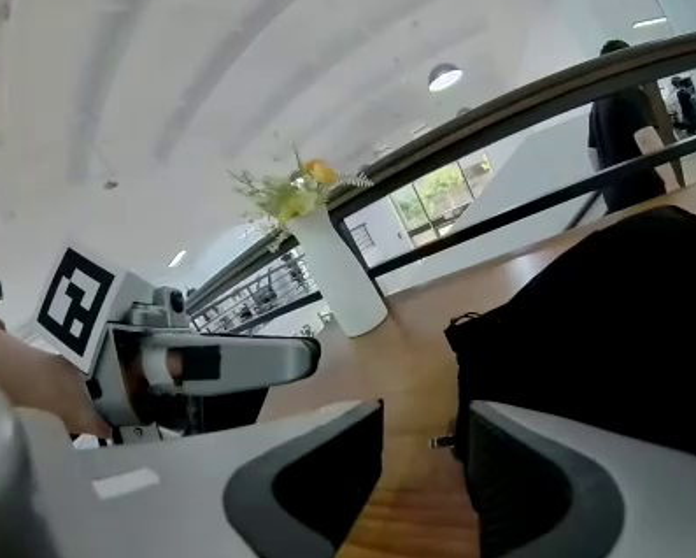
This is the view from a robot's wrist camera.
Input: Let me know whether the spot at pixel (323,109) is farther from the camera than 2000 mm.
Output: yes
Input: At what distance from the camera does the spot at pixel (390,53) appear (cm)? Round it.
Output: ~315 cm
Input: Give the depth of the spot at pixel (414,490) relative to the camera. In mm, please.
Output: ~164 mm
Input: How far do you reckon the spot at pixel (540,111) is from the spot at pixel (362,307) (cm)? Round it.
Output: ~53 cm
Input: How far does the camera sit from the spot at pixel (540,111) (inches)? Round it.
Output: ~15 in
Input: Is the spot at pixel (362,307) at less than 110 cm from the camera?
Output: yes
